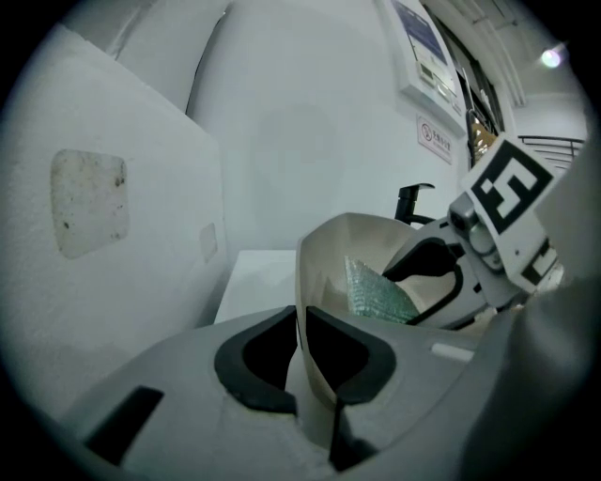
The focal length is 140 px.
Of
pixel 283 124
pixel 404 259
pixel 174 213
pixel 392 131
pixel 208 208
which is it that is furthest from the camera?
pixel 392 131

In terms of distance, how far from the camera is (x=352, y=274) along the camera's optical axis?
0.150m

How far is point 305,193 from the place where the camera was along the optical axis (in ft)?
1.031

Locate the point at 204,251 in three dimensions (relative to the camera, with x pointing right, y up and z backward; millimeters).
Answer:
(-154, -21, -202)

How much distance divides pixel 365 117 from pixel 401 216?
27.7 cm

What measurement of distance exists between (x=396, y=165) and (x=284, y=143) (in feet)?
1.066

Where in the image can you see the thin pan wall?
[315, 281]

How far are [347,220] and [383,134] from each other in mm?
314

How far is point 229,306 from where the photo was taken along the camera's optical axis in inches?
6.91

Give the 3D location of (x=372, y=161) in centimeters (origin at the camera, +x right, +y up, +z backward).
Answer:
(18.9, 20.4, -32.5)

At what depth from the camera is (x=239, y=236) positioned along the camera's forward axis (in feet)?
1.013

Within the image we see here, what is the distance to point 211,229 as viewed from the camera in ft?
0.754

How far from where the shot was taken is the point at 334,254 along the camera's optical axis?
0.683 ft

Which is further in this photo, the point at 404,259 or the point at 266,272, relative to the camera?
the point at 266,272

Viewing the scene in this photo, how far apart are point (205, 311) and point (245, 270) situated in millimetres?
98

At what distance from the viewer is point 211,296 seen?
21.4cm

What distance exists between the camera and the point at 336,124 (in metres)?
0.283

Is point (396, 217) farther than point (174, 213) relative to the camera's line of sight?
Yes
